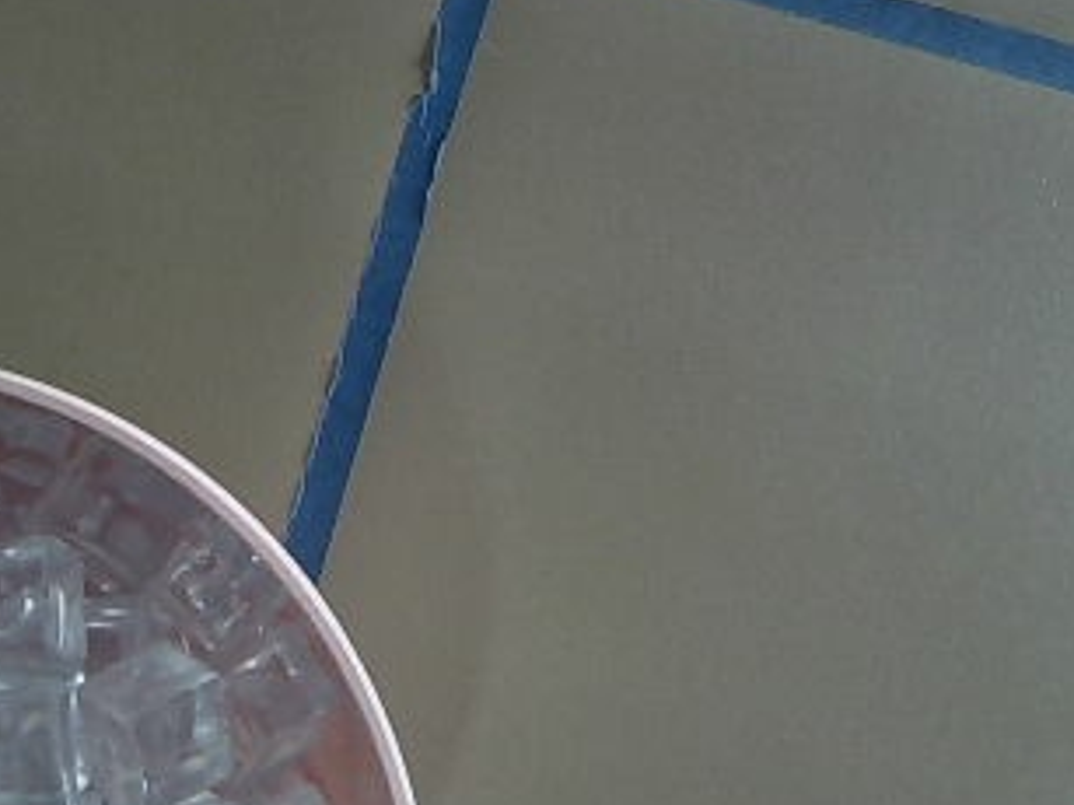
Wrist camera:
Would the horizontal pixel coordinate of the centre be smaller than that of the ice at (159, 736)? no
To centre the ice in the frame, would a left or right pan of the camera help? left
